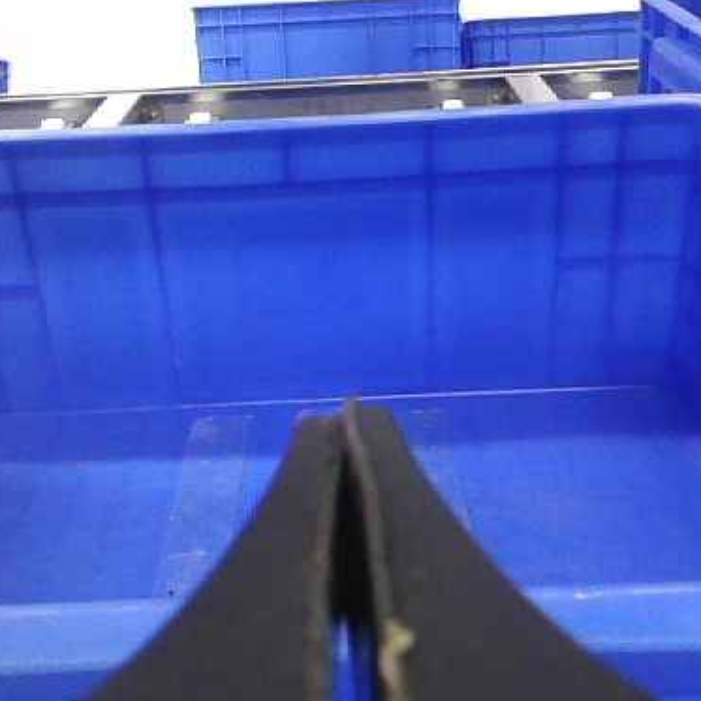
Ignoring sideways offset, the blue crate @ (29, 361) is ahead of the fingertips along the approach axis by 13.5 inches.
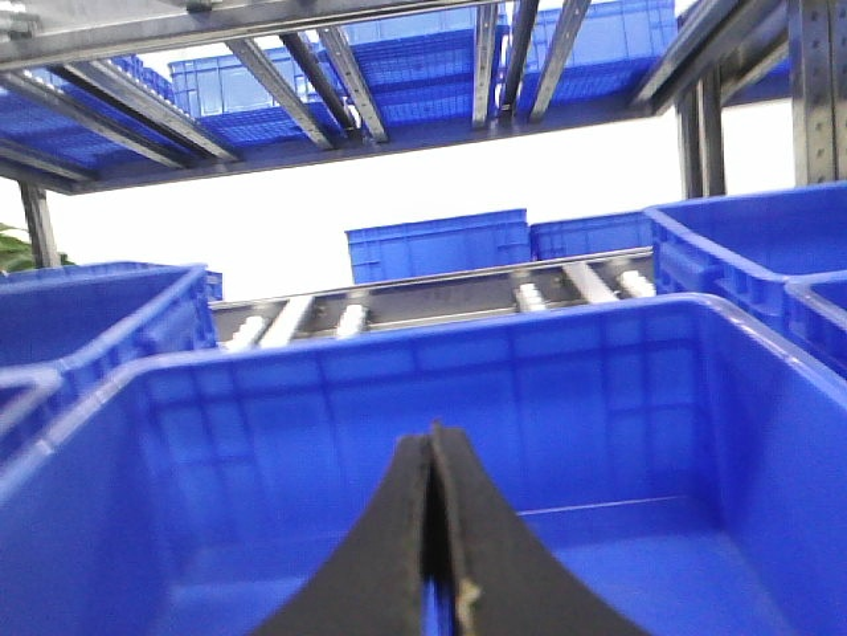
Ignoring sideways offset, the blue crate @ (195, 490) is ahead of the fingertips along the approach axis by 12.8 inches.
